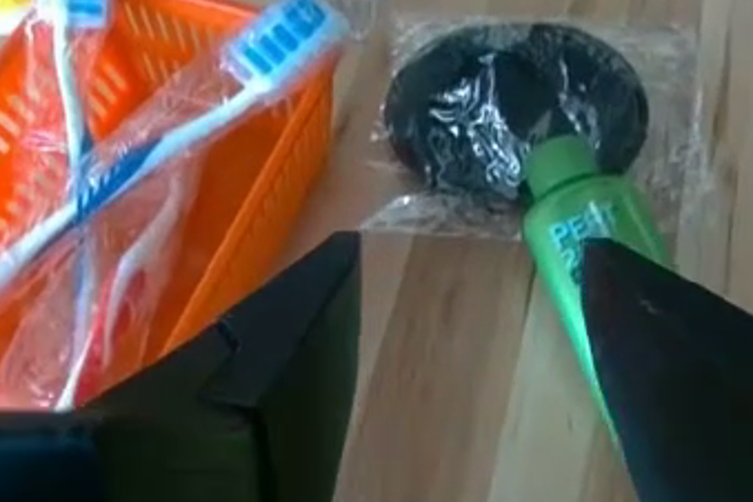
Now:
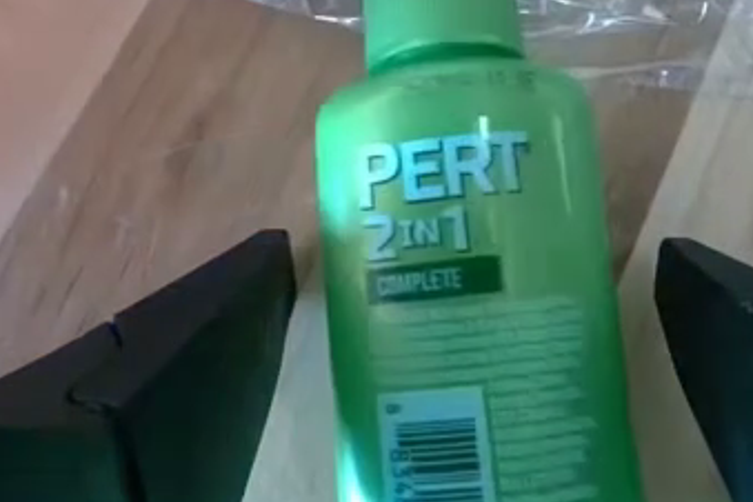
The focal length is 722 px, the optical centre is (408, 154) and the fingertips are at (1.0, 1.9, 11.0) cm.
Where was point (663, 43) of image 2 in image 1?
[656, 214]
